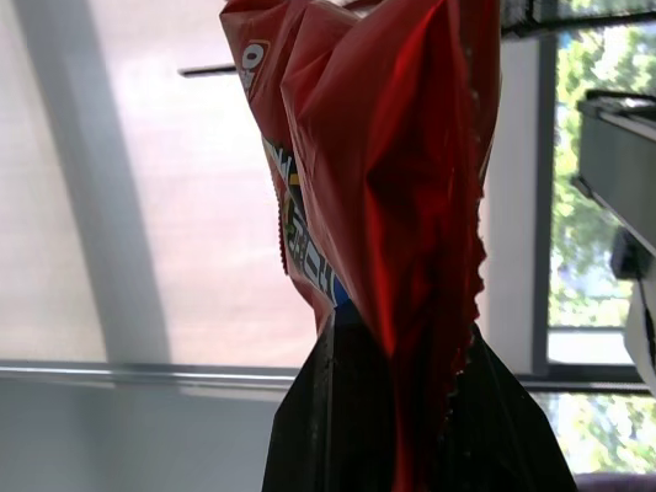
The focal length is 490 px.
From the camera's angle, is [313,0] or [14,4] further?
[14,4]

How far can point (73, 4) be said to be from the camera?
902 mm

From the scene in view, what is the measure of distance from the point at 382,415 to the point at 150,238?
1023 mm

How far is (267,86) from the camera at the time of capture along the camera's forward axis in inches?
4.77

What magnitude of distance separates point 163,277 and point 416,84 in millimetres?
1041

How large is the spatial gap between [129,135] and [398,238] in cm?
99.8

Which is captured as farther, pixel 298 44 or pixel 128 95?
pixel 128 95

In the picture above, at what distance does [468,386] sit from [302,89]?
0.057m

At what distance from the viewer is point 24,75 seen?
3.171 feet

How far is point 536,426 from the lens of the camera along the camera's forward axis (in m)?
0.064

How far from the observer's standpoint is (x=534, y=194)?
2.744 feet

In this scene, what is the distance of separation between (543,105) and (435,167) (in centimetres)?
83.7

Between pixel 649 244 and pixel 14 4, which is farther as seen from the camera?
pixel 14 4

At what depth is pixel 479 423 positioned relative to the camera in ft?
0.207

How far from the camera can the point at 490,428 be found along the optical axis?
0.063 meters

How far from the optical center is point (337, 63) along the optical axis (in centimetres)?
7.1

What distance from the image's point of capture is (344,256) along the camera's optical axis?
6.9cm

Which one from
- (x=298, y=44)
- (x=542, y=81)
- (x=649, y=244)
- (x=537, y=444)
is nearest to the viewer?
(x=537, y=444)

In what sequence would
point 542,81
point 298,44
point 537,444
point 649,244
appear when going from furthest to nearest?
1. point 542,81
2. point 649,244
3. point 298,44
4. point 537,444

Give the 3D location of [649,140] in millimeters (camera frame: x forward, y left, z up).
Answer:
(382, -257, 84)

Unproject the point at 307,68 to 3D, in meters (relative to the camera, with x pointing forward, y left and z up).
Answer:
(0.094, 0.004, 0.034)

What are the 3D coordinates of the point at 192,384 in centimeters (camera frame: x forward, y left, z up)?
(107.5, 29.9, -30.8)
